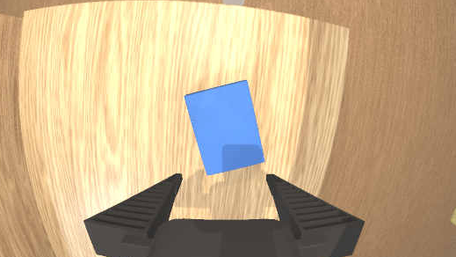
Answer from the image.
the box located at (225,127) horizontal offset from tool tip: Right: 0.1 cm
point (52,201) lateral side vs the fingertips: Left
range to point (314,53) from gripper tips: 22.3 cm
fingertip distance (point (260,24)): 21.0 cm
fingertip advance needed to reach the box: 12.7 cm
